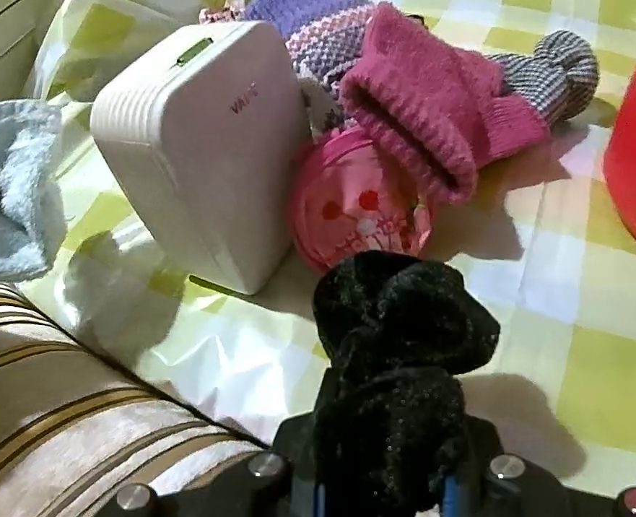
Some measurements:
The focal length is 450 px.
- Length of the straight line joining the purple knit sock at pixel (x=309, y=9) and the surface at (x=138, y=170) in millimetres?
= 123
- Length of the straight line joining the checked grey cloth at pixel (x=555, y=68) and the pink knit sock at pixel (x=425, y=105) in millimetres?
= 125
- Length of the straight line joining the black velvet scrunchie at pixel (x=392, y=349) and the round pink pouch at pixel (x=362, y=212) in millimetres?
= 100
